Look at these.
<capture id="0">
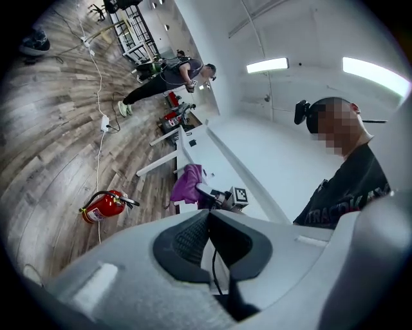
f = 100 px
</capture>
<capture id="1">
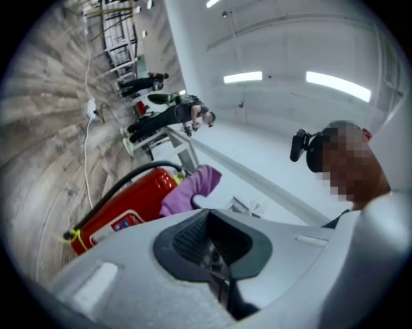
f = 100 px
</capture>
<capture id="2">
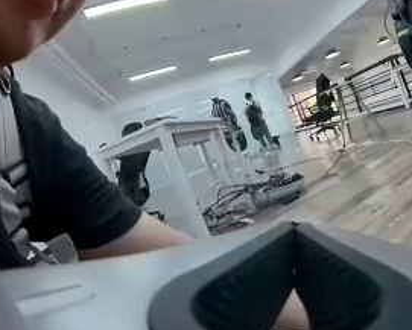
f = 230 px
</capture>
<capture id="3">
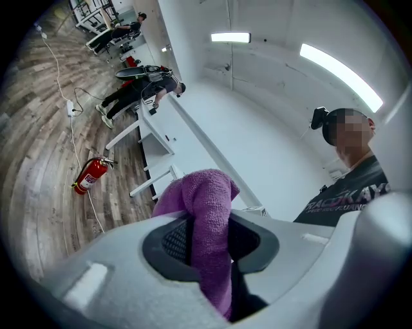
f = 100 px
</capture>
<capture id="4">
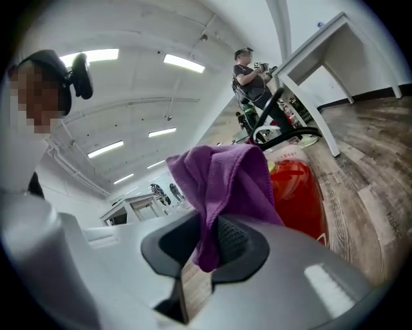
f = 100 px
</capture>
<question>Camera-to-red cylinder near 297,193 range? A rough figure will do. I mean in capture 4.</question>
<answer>The camera is 87 millimetres from the red cylinder near 297,193.</answer>
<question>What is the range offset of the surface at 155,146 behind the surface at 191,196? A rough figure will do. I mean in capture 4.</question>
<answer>5108 millimetres.</answer>
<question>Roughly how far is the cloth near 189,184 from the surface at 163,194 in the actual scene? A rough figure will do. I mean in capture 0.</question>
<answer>I'd say 1458 millimetres.</answer>
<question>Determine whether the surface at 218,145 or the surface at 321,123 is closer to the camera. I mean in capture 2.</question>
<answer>It looks like the surface at 218,145 is nearer.</answer>
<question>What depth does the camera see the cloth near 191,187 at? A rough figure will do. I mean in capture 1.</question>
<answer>177 millimetres.</answer>
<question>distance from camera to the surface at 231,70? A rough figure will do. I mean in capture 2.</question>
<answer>Approximately 5832 millimetres.</answer>
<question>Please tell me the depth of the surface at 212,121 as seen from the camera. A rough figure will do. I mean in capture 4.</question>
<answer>Roughly 4164 millimetres.</answer>
